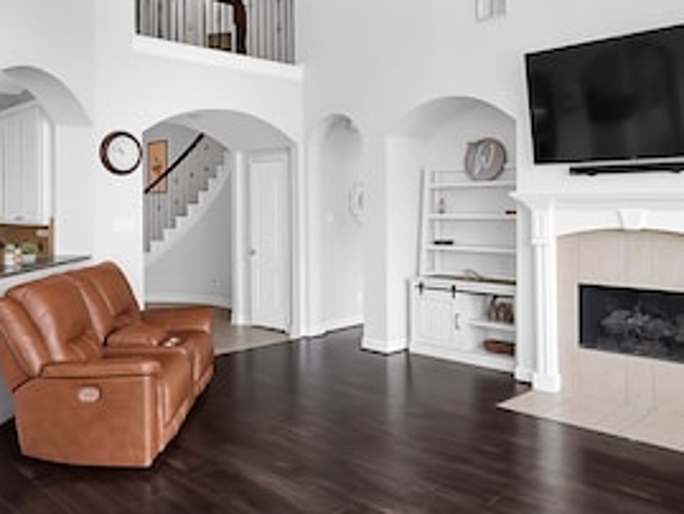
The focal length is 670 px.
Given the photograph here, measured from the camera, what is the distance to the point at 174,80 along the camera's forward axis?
5.82 m

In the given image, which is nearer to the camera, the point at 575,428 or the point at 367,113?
the point at 575,428

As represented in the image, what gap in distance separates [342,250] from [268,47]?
247cm

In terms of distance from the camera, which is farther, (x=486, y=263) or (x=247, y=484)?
(x=486, y=263)

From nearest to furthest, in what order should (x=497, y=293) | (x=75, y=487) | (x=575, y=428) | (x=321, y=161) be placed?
1. (x=75, y=487)
2. (x=575, y=428)
3. (x=497, y=293)
4. (x=321, y=161)

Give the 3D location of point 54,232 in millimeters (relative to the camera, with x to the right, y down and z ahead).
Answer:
(-2313, -219, 5400)

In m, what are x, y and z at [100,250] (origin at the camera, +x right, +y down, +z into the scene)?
(-1.94, -0.08, 5.41)

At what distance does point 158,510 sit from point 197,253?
19.6ft

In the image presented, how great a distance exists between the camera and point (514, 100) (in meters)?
5.39

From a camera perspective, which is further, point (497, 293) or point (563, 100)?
point (497, 293)

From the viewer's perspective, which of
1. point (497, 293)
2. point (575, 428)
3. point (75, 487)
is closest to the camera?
point (75, 487)

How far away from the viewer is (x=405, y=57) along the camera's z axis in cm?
604

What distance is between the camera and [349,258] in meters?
7.73

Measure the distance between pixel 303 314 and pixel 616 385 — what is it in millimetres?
3158

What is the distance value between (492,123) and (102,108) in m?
3.45

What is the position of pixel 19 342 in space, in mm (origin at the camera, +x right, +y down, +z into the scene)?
(-1812, 457, 3830)

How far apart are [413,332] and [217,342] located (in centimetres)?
200

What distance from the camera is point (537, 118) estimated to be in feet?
16.9

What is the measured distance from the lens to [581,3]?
4.97m

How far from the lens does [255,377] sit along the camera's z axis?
5.73 meters

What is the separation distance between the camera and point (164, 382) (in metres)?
3.97

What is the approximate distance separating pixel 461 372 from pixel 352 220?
2420 mm

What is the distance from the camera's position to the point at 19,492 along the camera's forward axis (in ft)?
11.9
